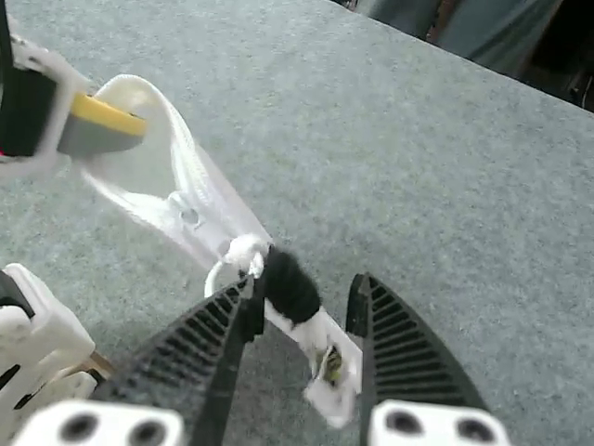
- Measured from the camera, is point column 567, row 214 farther than point column 108, row 24? Yes or no?
- no
- Which is at a greater distance from the camera, point column 181, row 283 or point column 406, row 110?
- point column 406, row 110
- Point column 410, row 108 is how far from the camera? A rough figure will do. Don't use digits.
- nineteen inches
- does point column 45, row 295 sit closer to the lens than point column 300, row 140 does
Yes or no?
- yes
- Estimate how far point column 300, row 140 lies from point column 410, row 108 in the physical scene. A rough figure will do. Don't use digits.
- five inches
- Can you measure point column 567, row 214 to point column 406, row 110? A rough figure will do. Don't use digits.
- seven inches
